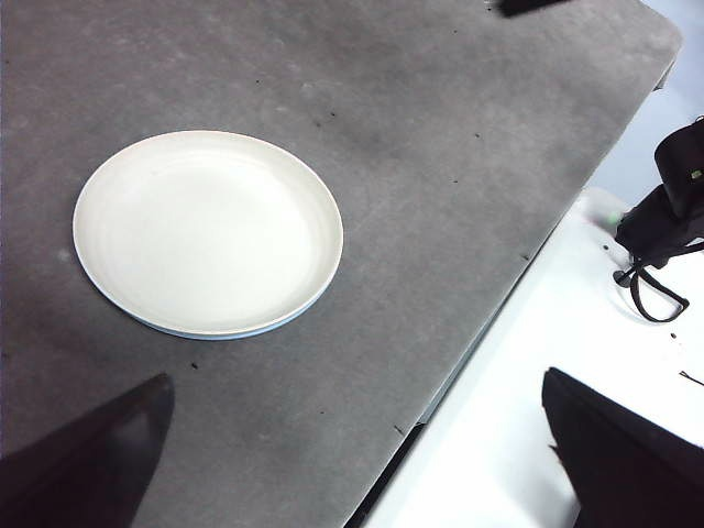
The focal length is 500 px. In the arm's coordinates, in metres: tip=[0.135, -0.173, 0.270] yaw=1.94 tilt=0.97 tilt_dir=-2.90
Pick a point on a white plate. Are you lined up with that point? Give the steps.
White plate: pixel (209, 231)
Going straight down, the gripper lands at: (294, 526)
Offset right in the picture ≈ -0.088 m
Offset up in the picture ≈ 0.217 m
Picture right, in the arm's axes = (cos(yaw), sin(yaw)) = (cos(1.94), sin(1.94)) = (-0.361, 0.933)
Picture up, in the arm's axes = (-sin(yaw), cos(yaw)) = (-0.933, -0.361)
Move = offset right * picture right + offset up * picture up = -0.088 * (-0.361, 0.933) + 0.217 * (-0.933, -0.361) = (-0.171, -0.160) m
New position = tip + move = (0.135, -0.173) + (-0.171, -0.160) = (-0.036, -0.333) m
Distance to move = sqrt((-0.171)^2 + (-0.160)^2) = 0.234 m
Lined up (within 0.02 m)? 0.234 >= 0.02, so no
